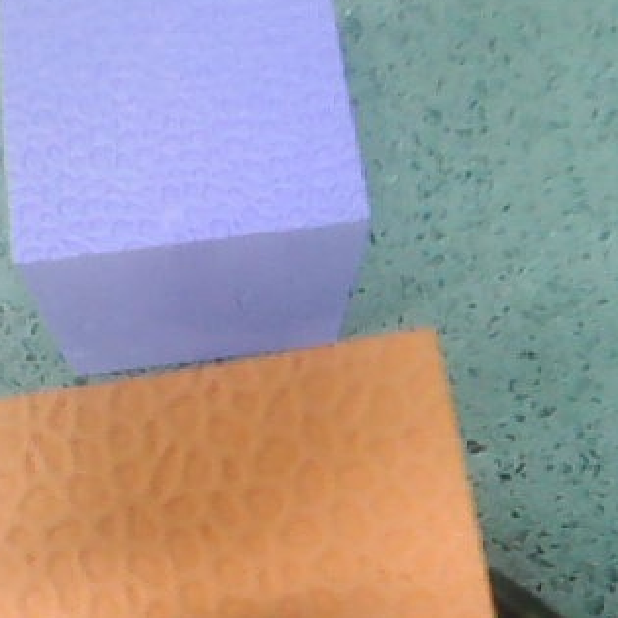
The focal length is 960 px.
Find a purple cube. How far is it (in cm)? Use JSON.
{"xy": [189, 212], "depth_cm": 16.4}
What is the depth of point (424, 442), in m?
0.094
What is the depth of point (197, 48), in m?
0.174
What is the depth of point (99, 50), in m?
0.175
